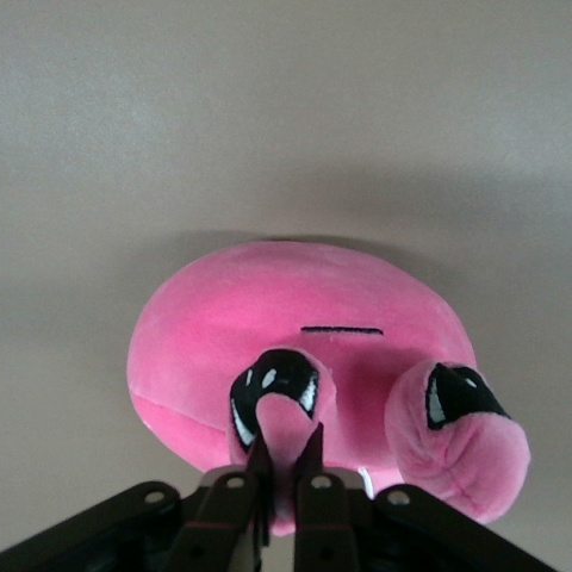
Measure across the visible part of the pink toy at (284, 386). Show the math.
True size ≈ 14.8 cm
Endpoints: (131, 395), (481, 376)
Size in the image = √((481 − 131)² + (395 − 376)²) = 351 px
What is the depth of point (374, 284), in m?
0.206
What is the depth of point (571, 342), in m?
0.347
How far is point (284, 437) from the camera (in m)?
0.139
